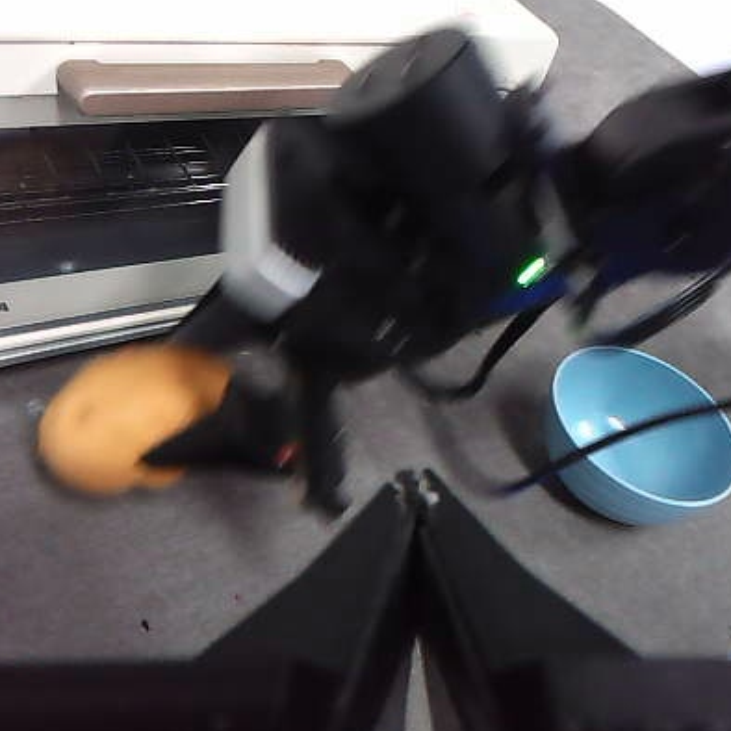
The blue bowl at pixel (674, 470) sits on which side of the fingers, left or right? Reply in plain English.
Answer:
From what I can see, right.
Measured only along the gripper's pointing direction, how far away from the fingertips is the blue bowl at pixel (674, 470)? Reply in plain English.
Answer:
I'd say 351 mm.
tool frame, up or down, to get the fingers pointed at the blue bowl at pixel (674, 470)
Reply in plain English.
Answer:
You'd move down.
